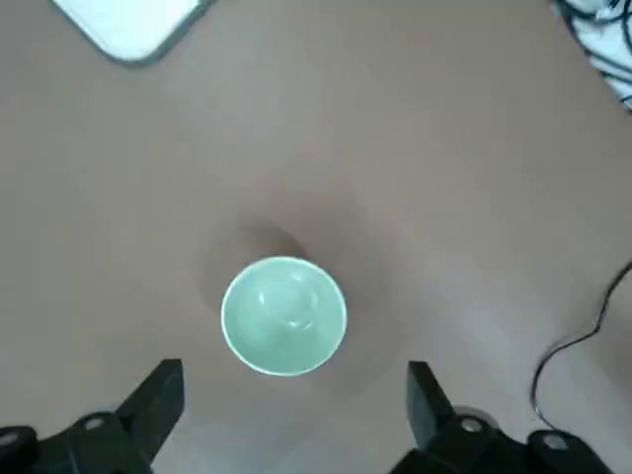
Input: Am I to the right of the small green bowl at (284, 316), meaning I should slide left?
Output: Yes.
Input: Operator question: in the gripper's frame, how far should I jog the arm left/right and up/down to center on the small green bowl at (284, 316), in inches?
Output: Left: 1.3 in, then down: 2.5 in.
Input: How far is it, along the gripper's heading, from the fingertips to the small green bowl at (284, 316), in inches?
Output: 10.1 in.
